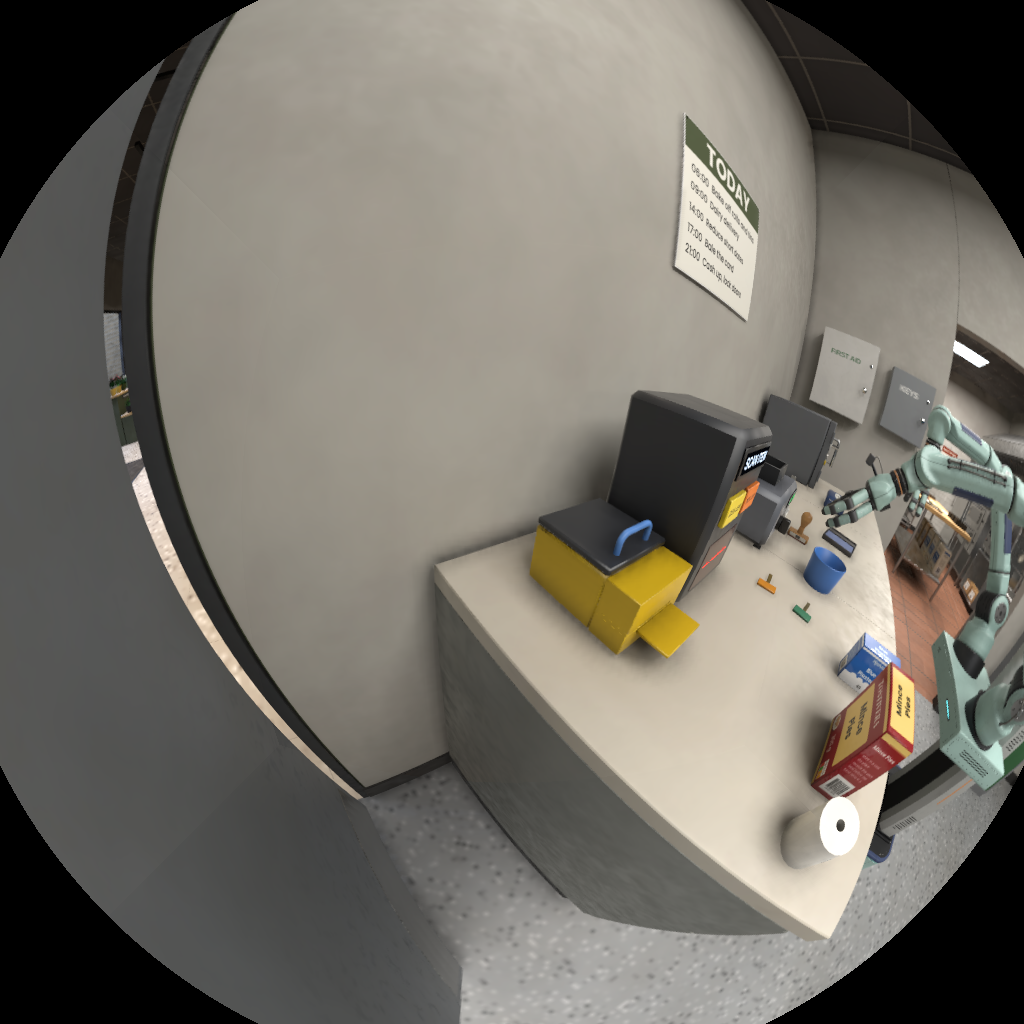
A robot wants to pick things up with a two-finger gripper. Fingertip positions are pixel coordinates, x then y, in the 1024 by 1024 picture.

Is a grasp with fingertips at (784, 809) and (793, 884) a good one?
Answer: No

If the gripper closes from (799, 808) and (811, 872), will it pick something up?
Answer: Yes

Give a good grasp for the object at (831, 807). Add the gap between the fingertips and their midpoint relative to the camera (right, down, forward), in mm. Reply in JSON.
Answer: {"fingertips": [[811, 800], [822, 870]], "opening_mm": 83, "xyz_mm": [288, 304, 120]}

